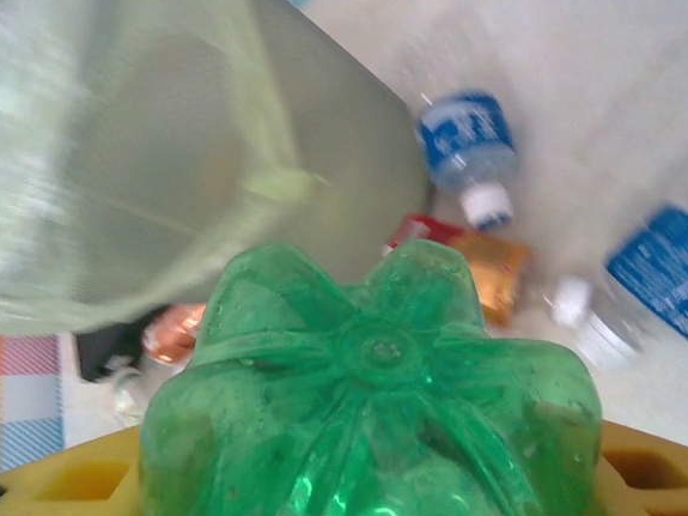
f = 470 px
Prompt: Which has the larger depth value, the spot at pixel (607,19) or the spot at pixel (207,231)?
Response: The spot at pixel (607,19).

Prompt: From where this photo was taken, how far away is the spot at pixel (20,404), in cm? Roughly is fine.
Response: 85 cm.

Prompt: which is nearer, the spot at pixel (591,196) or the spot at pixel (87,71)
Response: The spot at pixel (87,71).

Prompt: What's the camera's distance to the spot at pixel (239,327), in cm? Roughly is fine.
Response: 6 cm.

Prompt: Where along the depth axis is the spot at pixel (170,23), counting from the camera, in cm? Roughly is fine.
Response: 19 cm.

